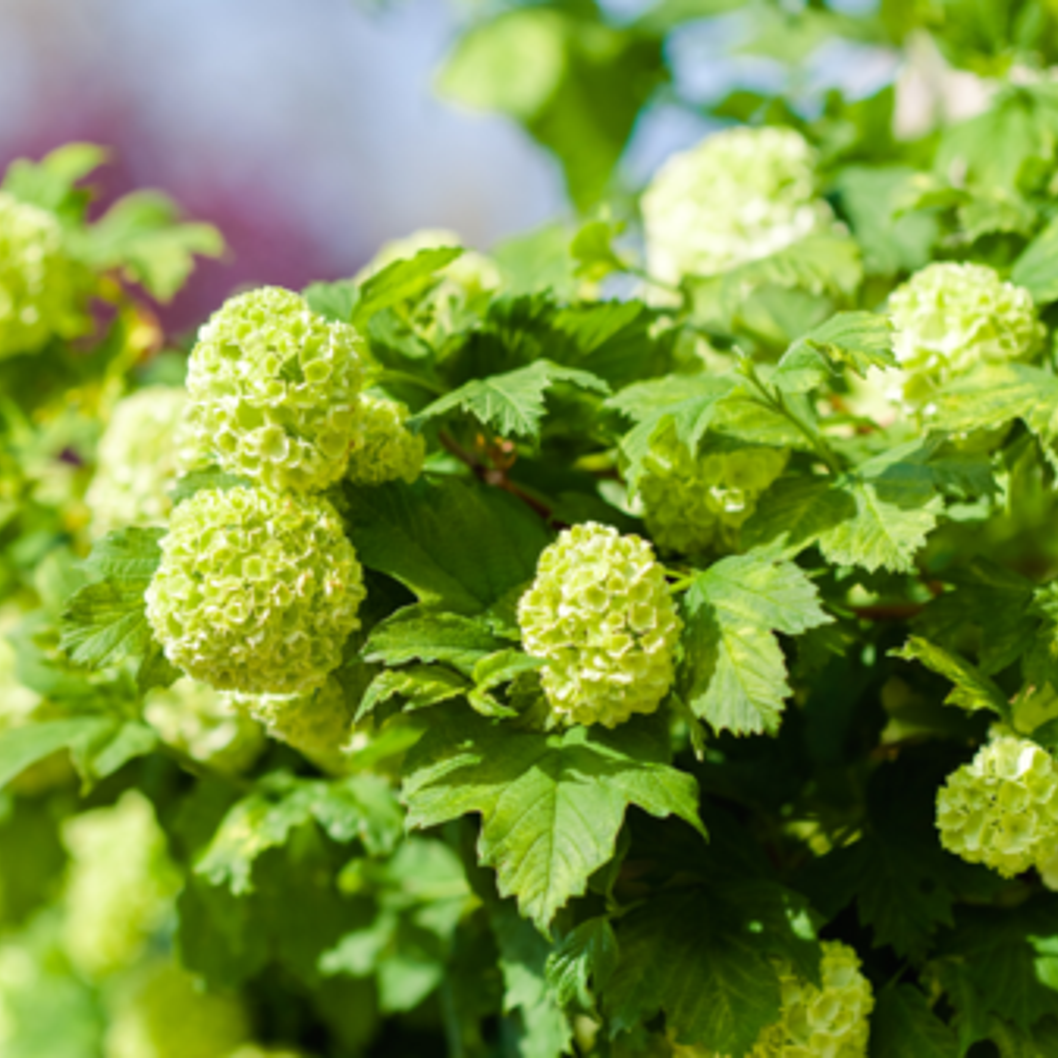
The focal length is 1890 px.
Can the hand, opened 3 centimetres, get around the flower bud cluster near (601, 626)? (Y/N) N
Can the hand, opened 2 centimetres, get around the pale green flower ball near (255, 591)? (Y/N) N
